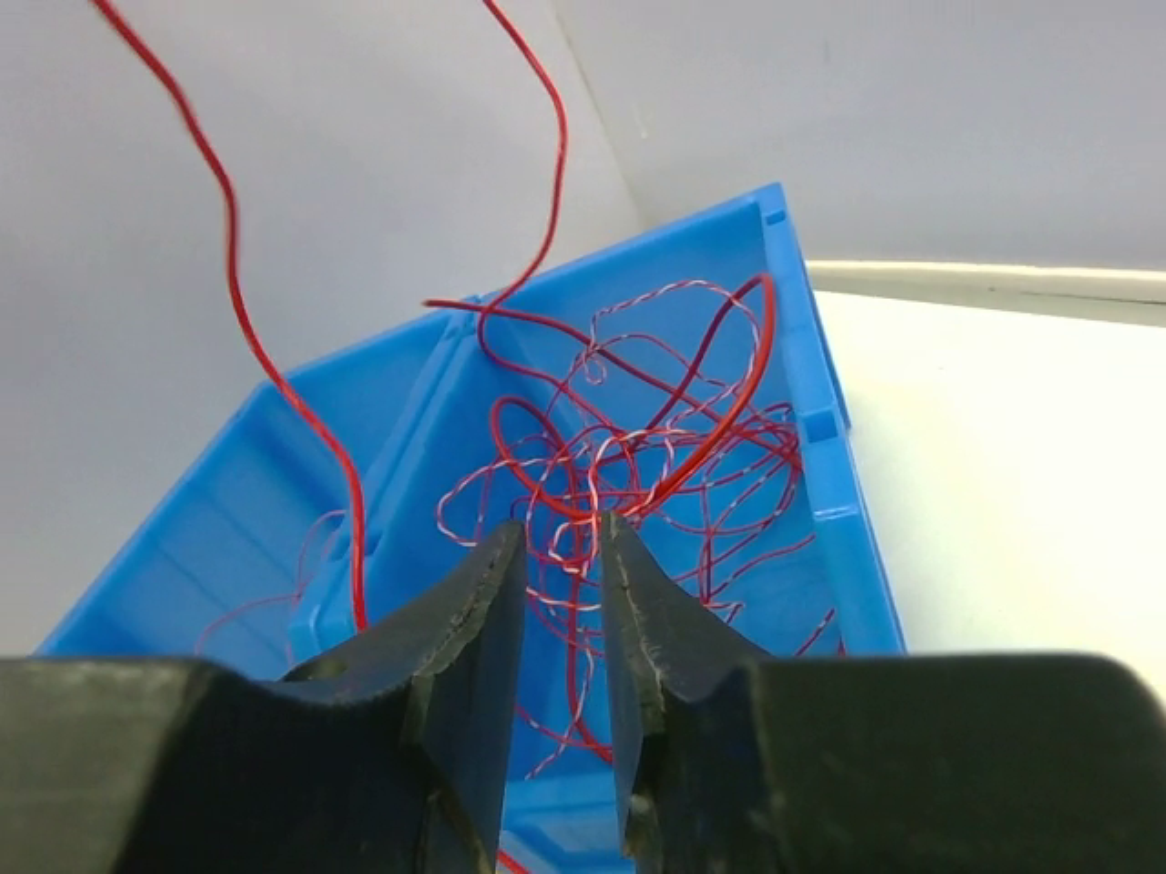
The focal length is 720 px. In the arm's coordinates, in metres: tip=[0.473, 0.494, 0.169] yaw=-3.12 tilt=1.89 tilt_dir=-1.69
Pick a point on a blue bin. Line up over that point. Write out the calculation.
Blue bin: at (139, 614)
Where the gripper would land: (750, 860)
Gap right in the picture ≈ -0.220 m
Gap up in the picture ≈ 0.107 m
Picture right, in the arm's axes = (cos(yaw), sin(yaw)) = (cos(-3.12), sin(-3.12)) = (-1.000, -0.022)
Picture up, in the arm's axes = (-sin(yaw), cos(yaw)) = (0.022, -1.000)
Move = gap right × picture right + gap up × picture up = -0.220 × (-1.000, -0.022) + 0.107 × (0.022, -1.000) = (0.222, -0.102) m
New position = tip + move = (0.473, 0.494) + (0.222, -0.102) = (0.695, 0.392) m
Distance to move = √(0.222² + (-0.102)²) = 0.244 m
Already lined up (within 0.02 m)? 0.244 ≥ 0.02, so no
